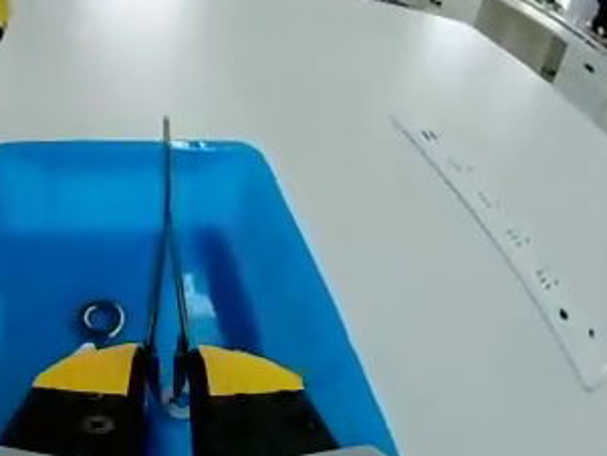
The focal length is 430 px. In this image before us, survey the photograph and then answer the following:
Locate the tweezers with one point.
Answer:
(166, 231)

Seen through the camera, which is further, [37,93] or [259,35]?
[259,35]

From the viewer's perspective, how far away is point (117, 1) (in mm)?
431

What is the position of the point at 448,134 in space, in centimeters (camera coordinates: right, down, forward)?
(14.8, -8.5, 40.1)

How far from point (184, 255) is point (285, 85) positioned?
224 millimetres

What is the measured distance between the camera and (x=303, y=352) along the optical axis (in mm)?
151

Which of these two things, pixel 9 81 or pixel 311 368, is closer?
pixel 311 368

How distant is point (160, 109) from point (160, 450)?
23.2cm

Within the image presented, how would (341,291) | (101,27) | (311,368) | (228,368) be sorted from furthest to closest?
1. (101,27)
2. (341,291)
3. (311,368)
4. (228,368)

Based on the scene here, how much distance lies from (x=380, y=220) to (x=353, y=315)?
3.12 inches

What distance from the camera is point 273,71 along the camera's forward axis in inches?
15.16

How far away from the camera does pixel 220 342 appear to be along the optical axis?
17.5 centimetres

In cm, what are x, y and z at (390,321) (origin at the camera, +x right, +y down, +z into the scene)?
(4.7, 4.9, 21.7)

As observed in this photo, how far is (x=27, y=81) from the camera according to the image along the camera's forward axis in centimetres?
26.1

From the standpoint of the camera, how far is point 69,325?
0.153 m

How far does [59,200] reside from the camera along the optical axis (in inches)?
6.53

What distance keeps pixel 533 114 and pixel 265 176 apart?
0.549 metres

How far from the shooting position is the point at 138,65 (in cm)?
32.2
